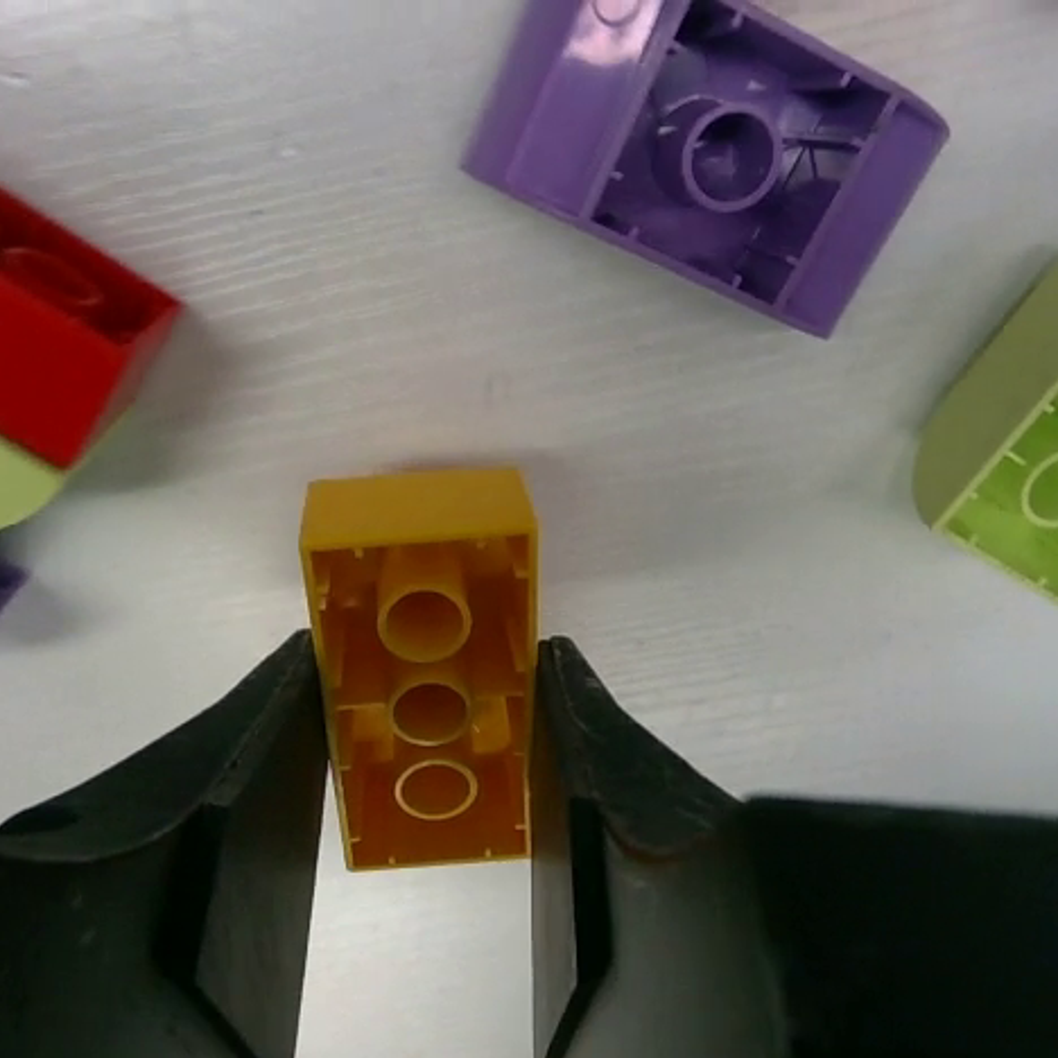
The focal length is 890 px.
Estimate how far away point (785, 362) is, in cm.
14.8
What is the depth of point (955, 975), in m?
0.03
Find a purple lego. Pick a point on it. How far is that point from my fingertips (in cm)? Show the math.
Where the fingertips would meet: at (419, 657), depth ≈ 14.9 cm
Purple lego: at (699, 134), depth ≈ 11.9 cm
Ahead = object depth - fingertip depth = 11.9 - 14.9 = -3.0 cm
Right of the fingertips ≈ 3.9 cm
Down from the fingertips ≈ -7.4 cm
Distance = √(ahead² + right² + down²) = √((-3.0)² + 3.9² + (-7.4)²) = 8.9 cm
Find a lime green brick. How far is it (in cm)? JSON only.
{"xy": [1052, 453], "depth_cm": 13.5}
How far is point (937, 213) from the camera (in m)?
0.14
